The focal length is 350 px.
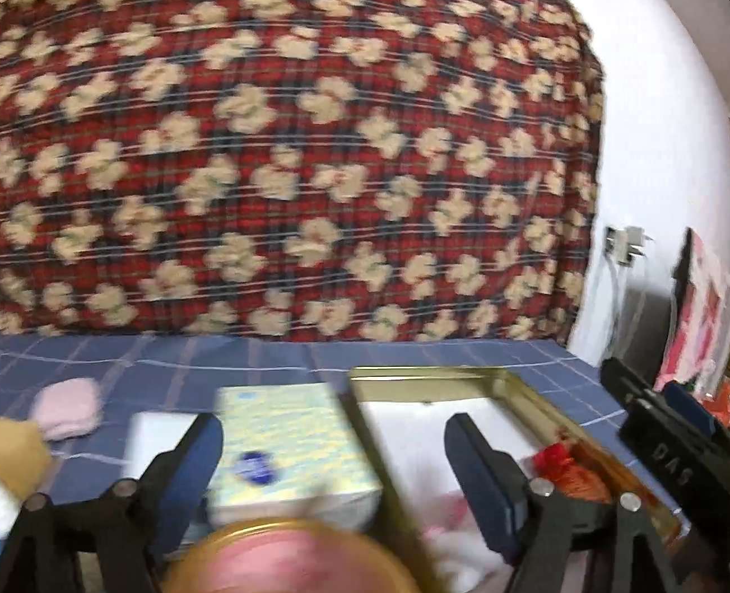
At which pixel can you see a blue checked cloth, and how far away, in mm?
(63,358), 318 mm

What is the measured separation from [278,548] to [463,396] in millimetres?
294

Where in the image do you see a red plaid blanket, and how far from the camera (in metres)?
[240, 158], 0.401 metres

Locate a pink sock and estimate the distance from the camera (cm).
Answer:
(67, 410), 19.7 cm

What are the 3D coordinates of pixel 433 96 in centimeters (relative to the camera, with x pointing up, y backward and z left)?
(32.7, -48.3, -11.8)

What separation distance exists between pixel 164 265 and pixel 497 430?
0.457m

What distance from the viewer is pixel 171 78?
336 millimetres

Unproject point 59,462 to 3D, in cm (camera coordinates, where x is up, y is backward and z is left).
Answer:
(-12.7, -16.6, 24.2)

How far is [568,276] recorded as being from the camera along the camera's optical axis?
647mm

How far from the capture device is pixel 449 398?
1.206 ft

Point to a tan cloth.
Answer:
[13,454]

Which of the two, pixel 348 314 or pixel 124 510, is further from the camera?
pixel 348 314

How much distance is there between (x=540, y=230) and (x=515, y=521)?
676 millimetres

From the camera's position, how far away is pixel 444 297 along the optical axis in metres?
0.590

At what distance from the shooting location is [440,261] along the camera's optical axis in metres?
0.569

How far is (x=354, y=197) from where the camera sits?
1.576 ft

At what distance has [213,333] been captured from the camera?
0.468 meters

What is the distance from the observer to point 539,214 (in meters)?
0.615

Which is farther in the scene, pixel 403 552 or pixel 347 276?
pixel 347 276

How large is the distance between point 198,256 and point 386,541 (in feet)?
1.328

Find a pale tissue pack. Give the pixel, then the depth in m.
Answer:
(293,449), 0.191 m

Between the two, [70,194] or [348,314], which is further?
[348,314]
